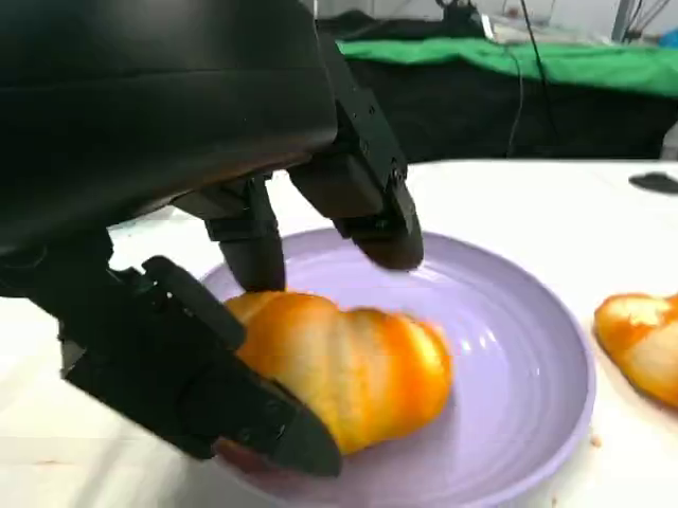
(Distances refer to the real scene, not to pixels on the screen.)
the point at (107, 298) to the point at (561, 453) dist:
141 millimeters
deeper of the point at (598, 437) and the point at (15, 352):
the point at (15, 352)
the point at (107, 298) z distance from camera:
81 millimeters
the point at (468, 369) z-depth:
204 millimeters
